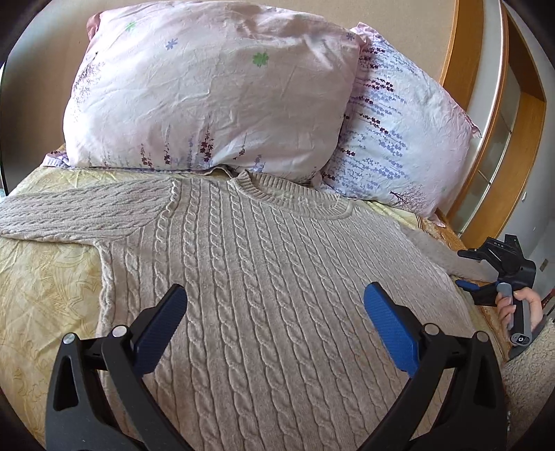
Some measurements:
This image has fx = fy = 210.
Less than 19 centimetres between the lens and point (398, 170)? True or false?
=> False
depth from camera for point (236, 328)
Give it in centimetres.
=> Estimated at 14.8 centimetres.
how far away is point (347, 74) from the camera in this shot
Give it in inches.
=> 11.7 inches.
